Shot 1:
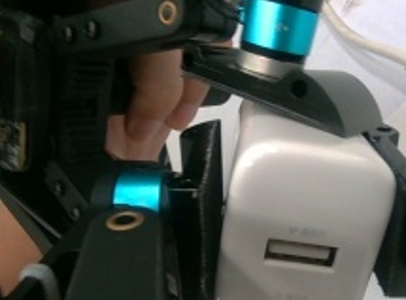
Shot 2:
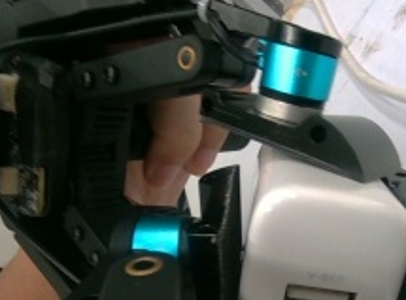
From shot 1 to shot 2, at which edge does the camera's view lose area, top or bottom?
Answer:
bottom
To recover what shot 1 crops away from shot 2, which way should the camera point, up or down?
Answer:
up
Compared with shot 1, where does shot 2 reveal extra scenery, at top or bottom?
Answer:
top
